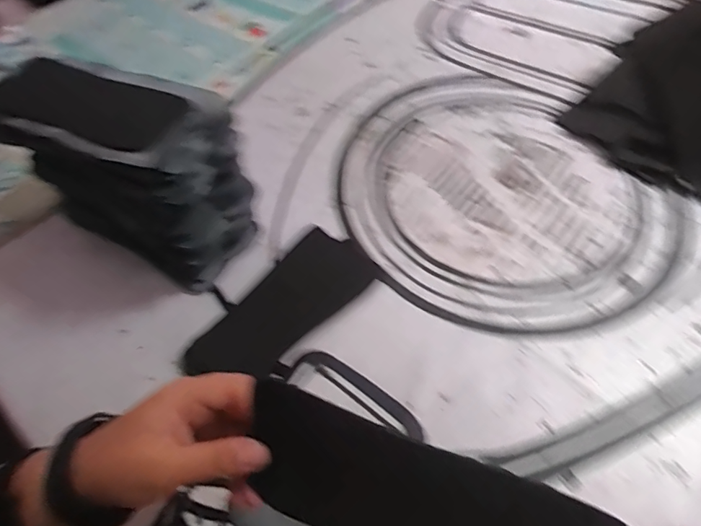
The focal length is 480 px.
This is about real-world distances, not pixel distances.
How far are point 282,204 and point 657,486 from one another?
418mm

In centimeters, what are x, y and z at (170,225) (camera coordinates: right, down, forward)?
(-15.3, -3.2, 39.8)

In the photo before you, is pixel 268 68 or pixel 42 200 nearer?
pixel 42 200

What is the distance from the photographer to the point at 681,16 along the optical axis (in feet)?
1.944

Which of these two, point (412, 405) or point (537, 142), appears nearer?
point (412, 405)

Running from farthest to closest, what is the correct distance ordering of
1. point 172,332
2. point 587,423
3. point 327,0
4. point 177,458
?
point 327,0 → point 172,332 → point 587,423 → point 177,458

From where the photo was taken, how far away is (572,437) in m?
0.390

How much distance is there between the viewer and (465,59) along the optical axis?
2.272 feet

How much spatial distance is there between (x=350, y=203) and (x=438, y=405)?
0.781 ft

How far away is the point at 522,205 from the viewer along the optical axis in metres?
0.525

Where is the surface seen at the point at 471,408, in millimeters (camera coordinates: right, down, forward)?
(101, 122, 407)

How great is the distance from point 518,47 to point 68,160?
0.619 meters

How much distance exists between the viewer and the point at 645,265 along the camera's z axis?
478 mm

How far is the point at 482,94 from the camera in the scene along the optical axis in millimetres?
636

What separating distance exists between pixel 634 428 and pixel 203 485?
34.6cm

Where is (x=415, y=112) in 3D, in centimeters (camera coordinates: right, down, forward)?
(8.5, -19.7, 62.1)

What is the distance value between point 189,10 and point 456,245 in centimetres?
62.9

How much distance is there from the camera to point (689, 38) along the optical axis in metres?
0.582

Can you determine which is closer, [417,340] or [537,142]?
[417,340]

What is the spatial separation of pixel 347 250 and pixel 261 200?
115mm

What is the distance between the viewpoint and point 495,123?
603mm

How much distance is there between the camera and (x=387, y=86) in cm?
64.0

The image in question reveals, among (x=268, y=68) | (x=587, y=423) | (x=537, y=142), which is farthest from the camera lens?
(x=268, y=68)
